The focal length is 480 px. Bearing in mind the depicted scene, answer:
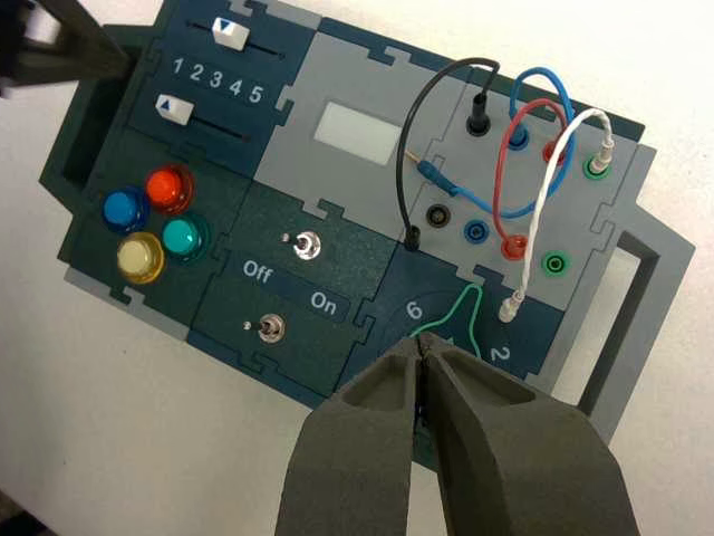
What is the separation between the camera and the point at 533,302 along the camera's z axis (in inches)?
9.80

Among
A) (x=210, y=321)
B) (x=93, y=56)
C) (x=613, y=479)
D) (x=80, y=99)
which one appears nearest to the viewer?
(x=613, y=479)

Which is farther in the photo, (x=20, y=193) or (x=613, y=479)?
(x=20, y=193)

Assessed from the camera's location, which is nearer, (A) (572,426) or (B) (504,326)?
(A) (572,426)

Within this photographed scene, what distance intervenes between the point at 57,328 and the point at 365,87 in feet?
1.124

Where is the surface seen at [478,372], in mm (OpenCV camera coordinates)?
(27, 23, 103)

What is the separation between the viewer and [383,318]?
0.269 meters

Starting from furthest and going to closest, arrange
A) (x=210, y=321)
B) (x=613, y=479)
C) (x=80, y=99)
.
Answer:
(x=80, y=99) → (x=210, y=321) → (x=613, y=479)

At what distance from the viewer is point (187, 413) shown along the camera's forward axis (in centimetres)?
39.1

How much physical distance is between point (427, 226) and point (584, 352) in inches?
5.73

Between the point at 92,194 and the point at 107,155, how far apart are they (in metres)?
0.028

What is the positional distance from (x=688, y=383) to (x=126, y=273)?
0.374 meters

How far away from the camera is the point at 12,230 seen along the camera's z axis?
0.444 metres

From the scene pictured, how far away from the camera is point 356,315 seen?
27.3cm

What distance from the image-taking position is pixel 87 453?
41.4 cm

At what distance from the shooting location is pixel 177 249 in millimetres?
293

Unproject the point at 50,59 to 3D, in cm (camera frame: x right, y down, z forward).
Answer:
(-14.2, -9.7, 22.8)

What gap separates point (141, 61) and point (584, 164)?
11.14 inches

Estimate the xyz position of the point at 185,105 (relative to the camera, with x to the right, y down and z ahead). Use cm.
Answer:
(-10.5, -10.0, 29.9)

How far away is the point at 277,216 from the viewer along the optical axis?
0.947 feet

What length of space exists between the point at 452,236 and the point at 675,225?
0.172 m

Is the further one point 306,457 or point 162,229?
point 162,229

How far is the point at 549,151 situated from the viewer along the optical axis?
251 millimetres
